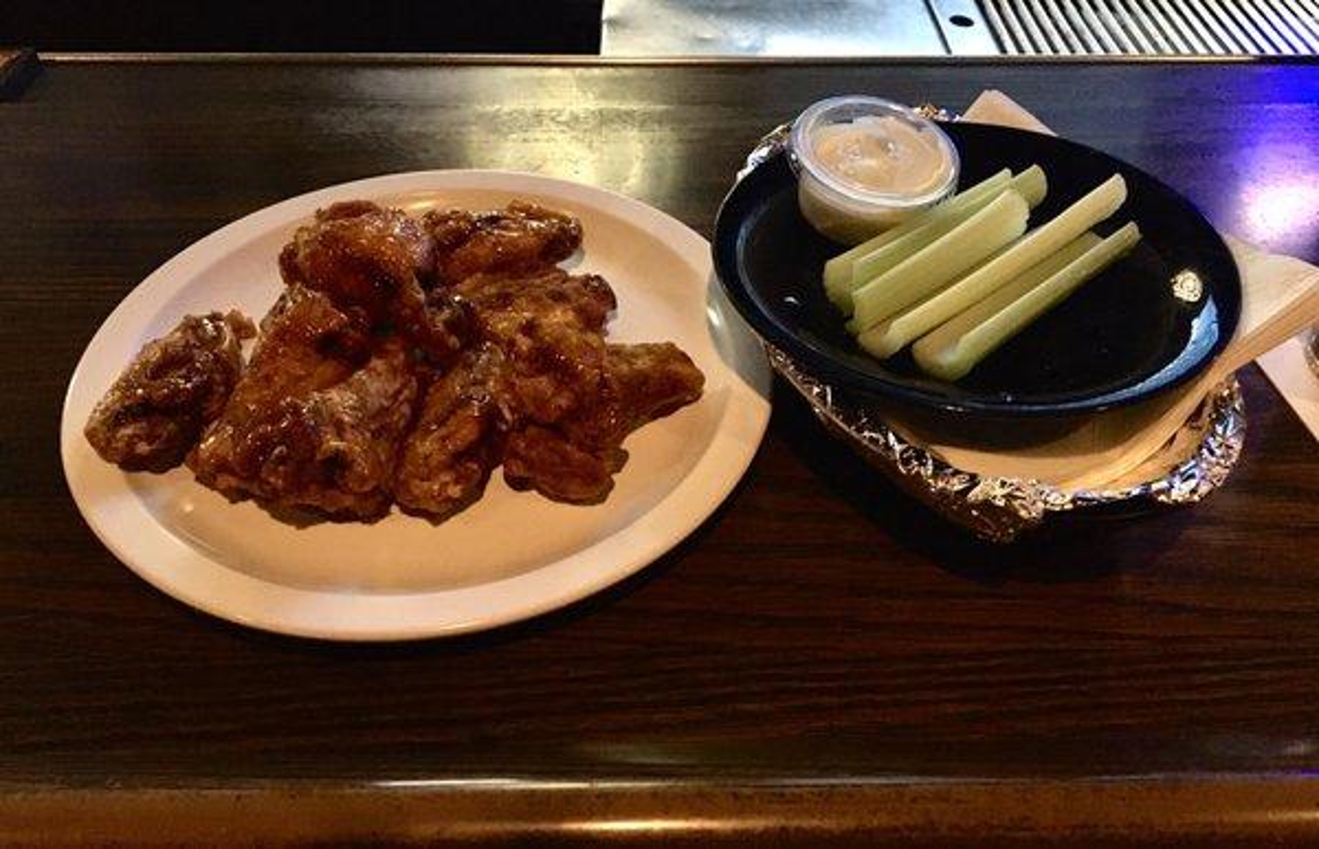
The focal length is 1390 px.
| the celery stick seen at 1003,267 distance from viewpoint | 58 centimetres |
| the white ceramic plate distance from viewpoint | 53 centimetres |
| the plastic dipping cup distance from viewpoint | 62 centimetres |
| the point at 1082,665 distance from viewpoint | 49 centimetres |
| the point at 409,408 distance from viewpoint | 55 centimetres |
